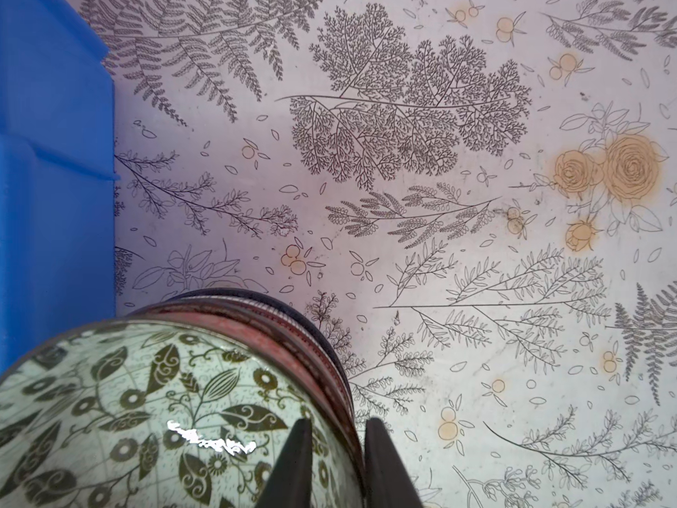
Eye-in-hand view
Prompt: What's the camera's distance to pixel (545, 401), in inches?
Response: 8.4 in

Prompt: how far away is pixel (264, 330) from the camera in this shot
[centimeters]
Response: 10.3 cm

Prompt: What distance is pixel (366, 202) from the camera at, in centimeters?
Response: 20.5 cm

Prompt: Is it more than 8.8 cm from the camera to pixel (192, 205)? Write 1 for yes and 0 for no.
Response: 1

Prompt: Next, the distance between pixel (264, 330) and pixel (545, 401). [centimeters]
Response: 20.7 cm

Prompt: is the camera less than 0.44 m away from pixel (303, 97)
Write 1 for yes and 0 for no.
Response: 1

